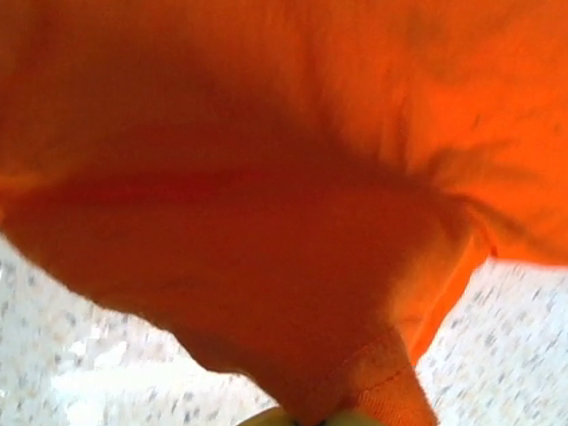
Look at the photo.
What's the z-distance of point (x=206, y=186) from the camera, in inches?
8.1 inches
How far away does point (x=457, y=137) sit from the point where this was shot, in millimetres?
233 millimetres
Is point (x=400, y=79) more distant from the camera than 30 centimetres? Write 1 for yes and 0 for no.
0
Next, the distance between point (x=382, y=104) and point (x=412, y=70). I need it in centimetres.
1.9 centimetres
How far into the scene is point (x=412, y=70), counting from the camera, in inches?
8.8 inches
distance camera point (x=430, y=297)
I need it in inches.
8.3 inches
